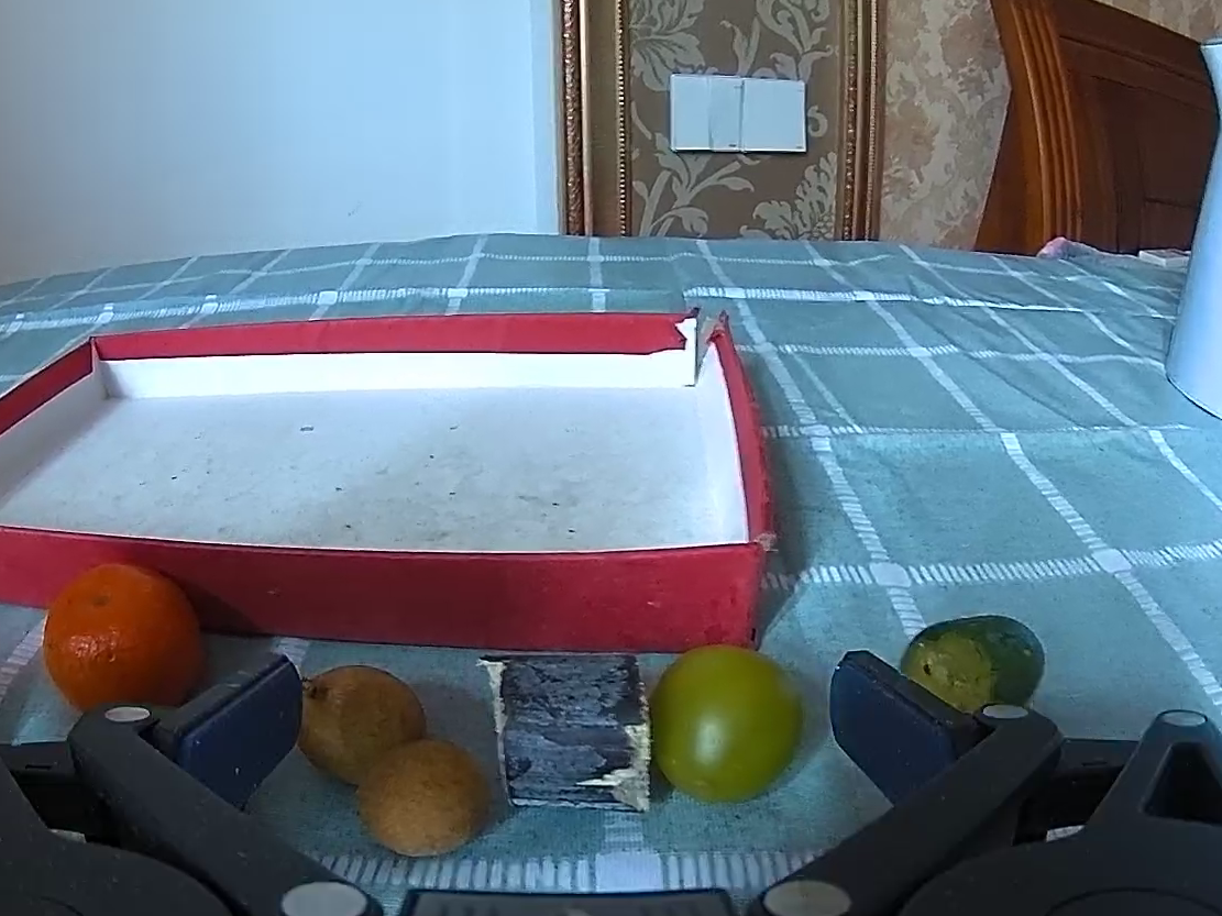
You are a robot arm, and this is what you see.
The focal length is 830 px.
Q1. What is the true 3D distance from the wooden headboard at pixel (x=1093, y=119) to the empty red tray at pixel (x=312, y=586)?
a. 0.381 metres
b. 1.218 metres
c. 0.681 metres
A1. b. 1.218 metres

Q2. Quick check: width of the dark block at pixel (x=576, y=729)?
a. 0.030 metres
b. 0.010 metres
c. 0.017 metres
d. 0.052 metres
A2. a. 0.030 metres

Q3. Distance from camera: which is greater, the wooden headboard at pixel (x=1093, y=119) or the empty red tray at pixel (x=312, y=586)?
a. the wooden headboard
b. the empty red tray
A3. a. the wooden headboard

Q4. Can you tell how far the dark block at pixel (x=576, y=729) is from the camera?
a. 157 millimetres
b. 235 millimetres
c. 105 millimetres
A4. a. 157 millimetres

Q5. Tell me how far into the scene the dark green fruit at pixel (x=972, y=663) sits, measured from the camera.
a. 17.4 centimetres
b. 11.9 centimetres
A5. a. 17.4 centimetres

